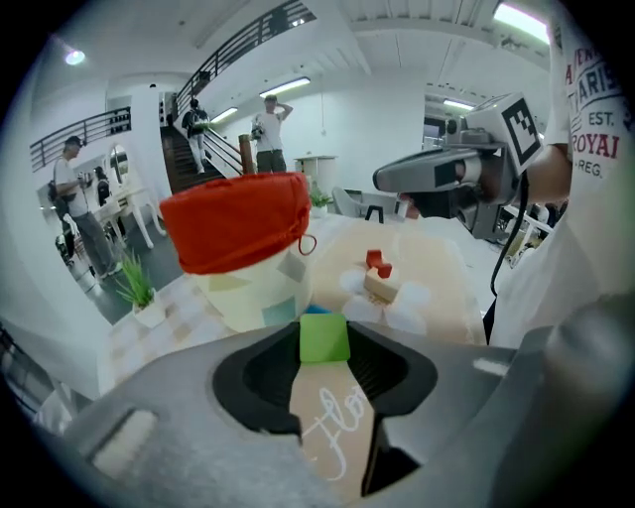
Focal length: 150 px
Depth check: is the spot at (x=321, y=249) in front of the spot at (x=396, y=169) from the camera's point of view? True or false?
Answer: false
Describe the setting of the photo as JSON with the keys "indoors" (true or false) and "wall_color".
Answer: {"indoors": true, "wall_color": "white"}
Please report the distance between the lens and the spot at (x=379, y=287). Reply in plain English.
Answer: It's 9.5 in away.
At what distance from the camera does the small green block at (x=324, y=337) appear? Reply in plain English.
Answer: 3.6 in.
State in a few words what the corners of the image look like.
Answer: Dark, with fisheye-style vignetting
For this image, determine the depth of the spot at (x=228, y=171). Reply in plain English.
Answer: Close to 113.0 in.
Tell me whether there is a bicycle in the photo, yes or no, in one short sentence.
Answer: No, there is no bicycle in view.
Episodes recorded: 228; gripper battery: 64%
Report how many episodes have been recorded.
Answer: 228 episodes
